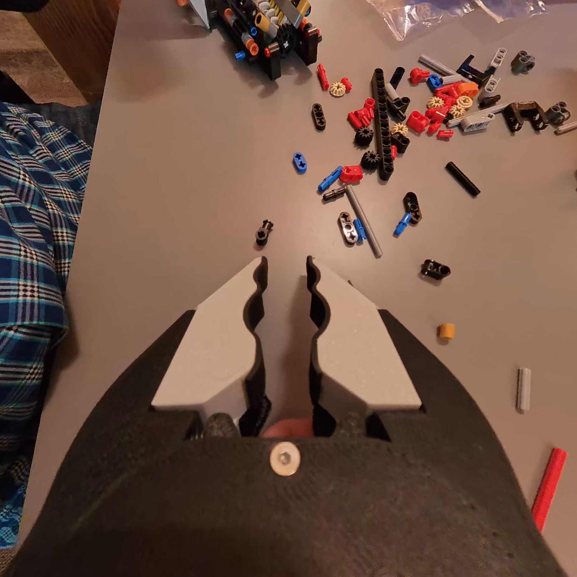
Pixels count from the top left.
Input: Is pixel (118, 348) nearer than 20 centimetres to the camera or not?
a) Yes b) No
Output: a)
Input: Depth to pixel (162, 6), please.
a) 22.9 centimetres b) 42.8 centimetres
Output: a)
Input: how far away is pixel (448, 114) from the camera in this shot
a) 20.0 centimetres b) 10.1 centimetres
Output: a)
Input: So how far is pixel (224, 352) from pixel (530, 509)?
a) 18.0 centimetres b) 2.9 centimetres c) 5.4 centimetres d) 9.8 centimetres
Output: a)
